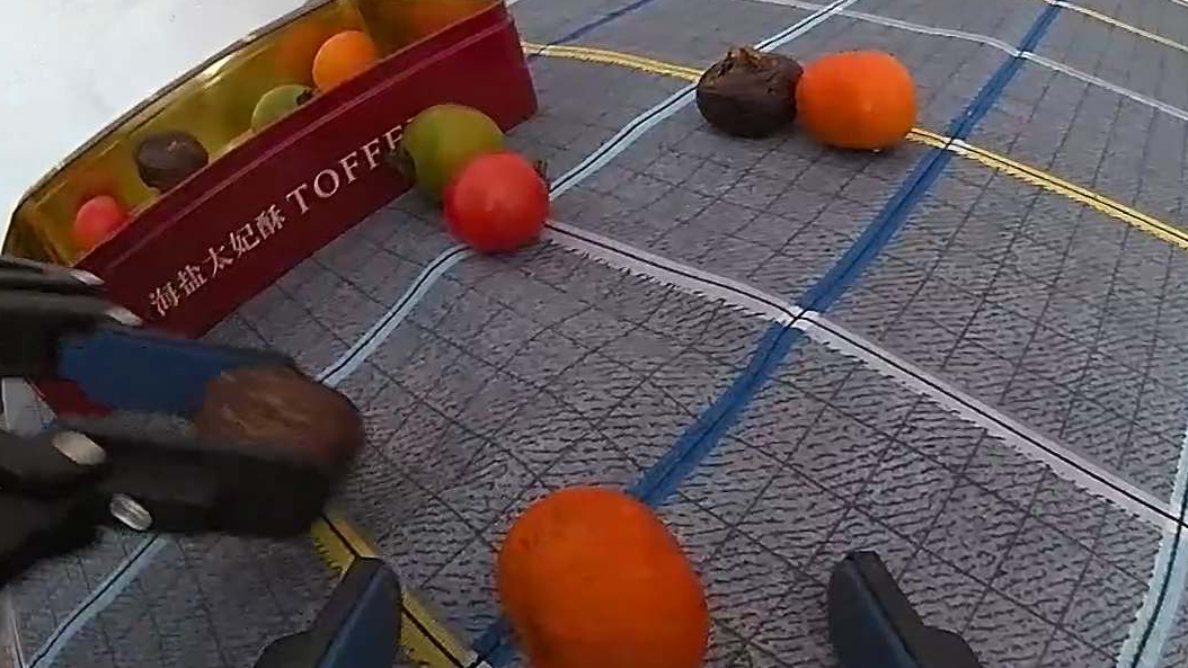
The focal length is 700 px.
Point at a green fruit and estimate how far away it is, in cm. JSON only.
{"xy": [450, 140], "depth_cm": 21.4}
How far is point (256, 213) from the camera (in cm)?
21.1
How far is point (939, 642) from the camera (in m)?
0.080
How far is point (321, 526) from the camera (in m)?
0.152
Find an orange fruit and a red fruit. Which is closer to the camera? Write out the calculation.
Orange fruit: at (604, 599), depth: about 9.3 cm
Red fruit: at (497, 199), depth: about 19.3 cm
Compare the depths: 9.3 < 19.3
Closer to the camera: orange fruit
